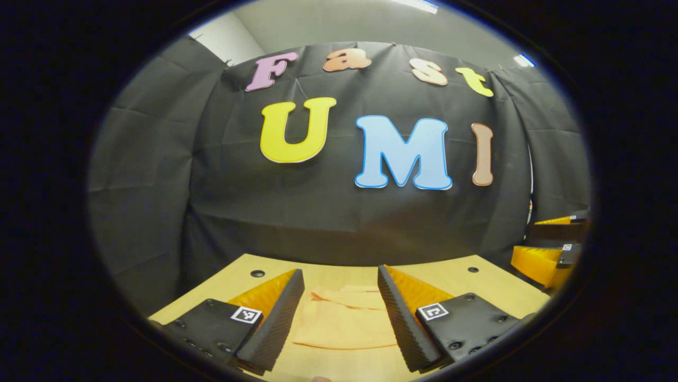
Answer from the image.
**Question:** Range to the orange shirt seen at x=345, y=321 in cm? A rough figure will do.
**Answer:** 32 cm

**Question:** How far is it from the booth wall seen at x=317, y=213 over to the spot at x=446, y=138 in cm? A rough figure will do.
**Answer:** 66 cm

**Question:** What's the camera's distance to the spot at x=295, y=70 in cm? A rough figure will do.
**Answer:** 69 cm

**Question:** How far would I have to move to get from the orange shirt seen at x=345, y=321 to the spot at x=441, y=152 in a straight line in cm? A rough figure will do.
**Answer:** 76 cm

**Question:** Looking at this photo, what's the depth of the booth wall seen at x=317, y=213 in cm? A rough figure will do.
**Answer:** 66 cm

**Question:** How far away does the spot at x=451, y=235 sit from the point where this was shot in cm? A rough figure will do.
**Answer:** 61 cm

